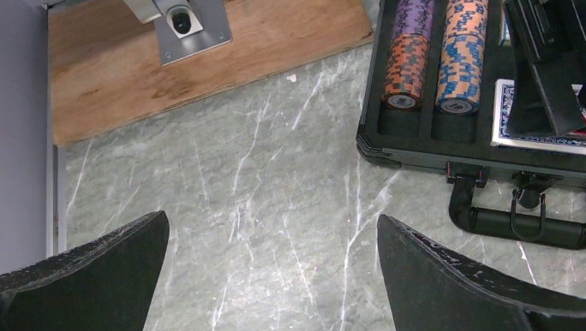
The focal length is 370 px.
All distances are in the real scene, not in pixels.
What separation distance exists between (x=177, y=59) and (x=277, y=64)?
136mm

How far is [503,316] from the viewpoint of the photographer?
0.06 metres

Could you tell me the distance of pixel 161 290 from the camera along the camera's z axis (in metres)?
0.41

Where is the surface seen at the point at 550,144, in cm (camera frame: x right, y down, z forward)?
(22.6, -1.9, 32.7)

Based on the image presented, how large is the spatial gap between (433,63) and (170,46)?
0.33 meters

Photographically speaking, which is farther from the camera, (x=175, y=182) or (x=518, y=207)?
(x=175, y=182)

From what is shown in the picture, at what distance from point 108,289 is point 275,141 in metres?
0.35

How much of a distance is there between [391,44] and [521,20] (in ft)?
0.49

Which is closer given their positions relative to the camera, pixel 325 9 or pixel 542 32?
pixel 542 32

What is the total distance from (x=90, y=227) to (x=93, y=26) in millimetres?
293

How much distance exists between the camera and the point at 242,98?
0.47 m

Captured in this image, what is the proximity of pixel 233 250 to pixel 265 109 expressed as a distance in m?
0.17

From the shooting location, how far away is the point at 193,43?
0.49 m

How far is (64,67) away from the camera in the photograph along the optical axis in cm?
52.2

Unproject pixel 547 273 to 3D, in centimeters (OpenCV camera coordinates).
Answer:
(24.2, 10.2, 34.9)

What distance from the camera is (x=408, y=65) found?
36.8 centimetres

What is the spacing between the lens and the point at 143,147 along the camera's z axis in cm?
47.3

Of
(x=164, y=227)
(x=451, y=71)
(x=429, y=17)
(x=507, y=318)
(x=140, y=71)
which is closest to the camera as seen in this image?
(x=507, y=318)

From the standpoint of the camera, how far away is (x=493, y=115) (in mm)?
346

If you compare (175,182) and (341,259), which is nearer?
(341,259)

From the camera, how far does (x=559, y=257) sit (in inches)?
13.81

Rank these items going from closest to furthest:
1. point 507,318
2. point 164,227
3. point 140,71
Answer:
point 507,318 → point 164,227 → point 140,71

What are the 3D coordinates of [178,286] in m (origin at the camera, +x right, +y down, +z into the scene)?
(-0.129, 0.136, 0.409)
